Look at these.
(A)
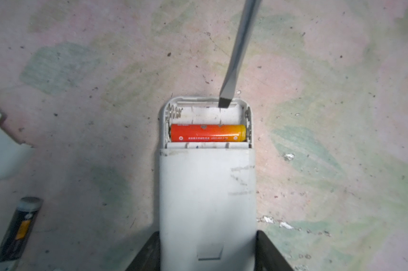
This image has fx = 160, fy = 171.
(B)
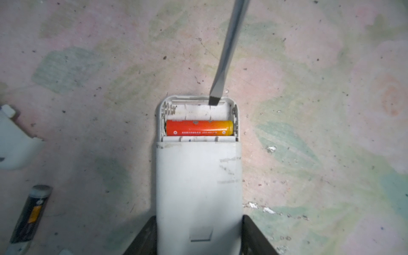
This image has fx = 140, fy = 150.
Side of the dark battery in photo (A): left.
